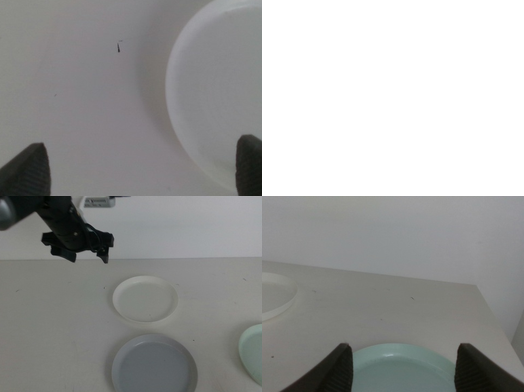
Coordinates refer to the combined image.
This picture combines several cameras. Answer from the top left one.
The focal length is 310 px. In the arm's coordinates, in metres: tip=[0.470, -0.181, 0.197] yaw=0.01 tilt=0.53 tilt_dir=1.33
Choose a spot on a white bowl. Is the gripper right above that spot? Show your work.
White bowl: at (258, 89)
Spot straight below the gripper: (117, 143)
Offset right in the picture ≈ 0.137 m
Offset up in the picture ≈ 0.046 m
Picture right, in the arm's axes = (cos(yaw), sin(yaw)) = (cos(0.01), sin(0.01)) = (1.000, 0.010)
Picture up, in the arm's axes = (-sin(yaw), cos(yaw)) = (-0.010, 1.000)
Move = offset right × picture right + offset up × picture up = 0.137 × (1.000, 0.010) + 0.046 × (-0.010, 1.000) = (0.137, 0.047) m
New position = tip + move = (0.470, -0.181) + (0.137, 0.047) = (0.607, -0.134) m
Length of the move = √(0.137² + 0.047²) = 0.145 m
Lined up (within 0.02 m)? 0.145 ≥ 0.02, so no
